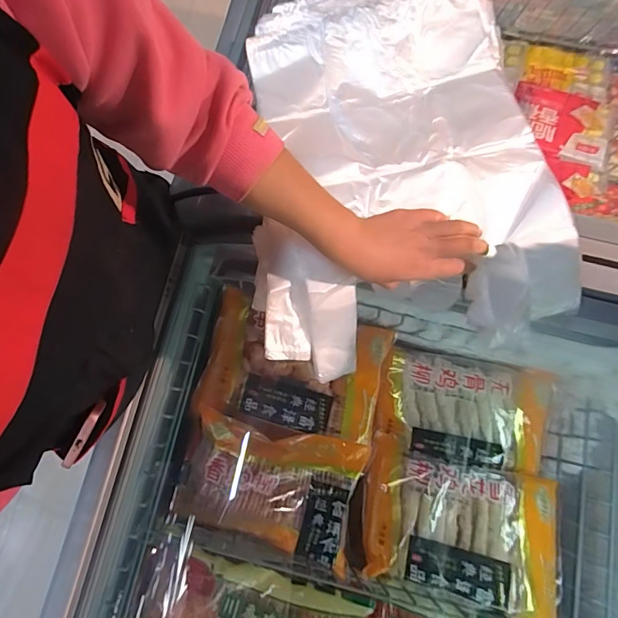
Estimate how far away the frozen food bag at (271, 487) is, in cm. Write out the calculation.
Endpoints: (181, 472), (349, 514)
True size: about 29.1 cm
Apparent size = sqrt((349 - 181)^2 + (514 - 472)^2) = 173 px
Focal length: about 430 px
Distance from the camera = focal length * true size / apparent size = 430 * 29.1 / 173 = 72.3 cm
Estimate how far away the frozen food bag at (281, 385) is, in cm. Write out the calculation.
Endpoints: (209, 351), (377, 399)
True size: about 30.5 cm
Apparent size = sqrt((377 - 209)^2 + (399 - 351)^2) = 175 px
Distance from the camera = focal length * true size / apparent size = 430 * 30.5 / 175 = 74.9 cm
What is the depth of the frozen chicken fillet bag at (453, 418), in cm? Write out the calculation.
Endpoints: (377, 401), (546, 429)
True size: about 30.6 cm
Apparent size = sqrt((546 - 377)^2 + (429 - 401)^2) = 171 px
Distance from the camera = focal length * true size / apparent size = 430 * 30.6 / 171 = 76.9 cm
